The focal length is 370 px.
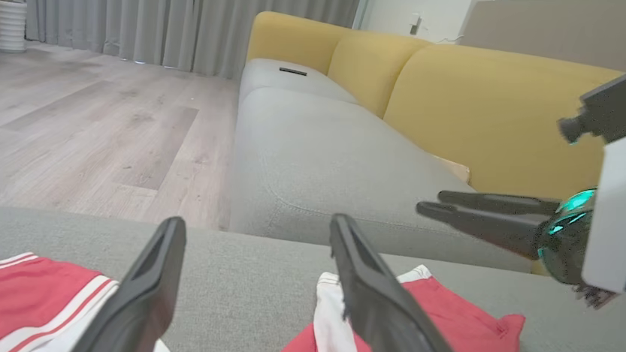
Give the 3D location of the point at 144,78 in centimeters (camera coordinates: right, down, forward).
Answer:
(-131.3, -77.2, 274.7)

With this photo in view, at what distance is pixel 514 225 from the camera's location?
0.297 m

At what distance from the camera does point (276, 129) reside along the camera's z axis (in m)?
0.972

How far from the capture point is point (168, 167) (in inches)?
55.16

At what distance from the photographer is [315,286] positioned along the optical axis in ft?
1.213

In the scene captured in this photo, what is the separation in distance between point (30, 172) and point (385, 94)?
4.814ft

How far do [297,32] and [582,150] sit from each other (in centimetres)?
232.9

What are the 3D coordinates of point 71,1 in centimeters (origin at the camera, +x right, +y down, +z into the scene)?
(-220.3, -161.5, 310.2)

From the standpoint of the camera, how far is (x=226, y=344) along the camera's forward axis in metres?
0.267

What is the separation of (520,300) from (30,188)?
4.075 ft

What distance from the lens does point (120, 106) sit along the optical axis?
1.985 metres

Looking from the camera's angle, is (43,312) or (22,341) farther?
(43,312)

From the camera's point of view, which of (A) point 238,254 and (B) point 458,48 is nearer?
(A) point 238,254

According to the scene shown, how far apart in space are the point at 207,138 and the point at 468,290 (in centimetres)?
160.5

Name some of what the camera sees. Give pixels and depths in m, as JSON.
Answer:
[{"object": "grey seat", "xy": [316, 155], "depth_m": 0.824}, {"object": "yellow sofa", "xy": [488, 95], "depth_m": 1.085}]

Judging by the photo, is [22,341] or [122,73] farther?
[122,73]

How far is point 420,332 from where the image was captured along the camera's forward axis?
0.069m

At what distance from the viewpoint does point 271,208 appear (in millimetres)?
648
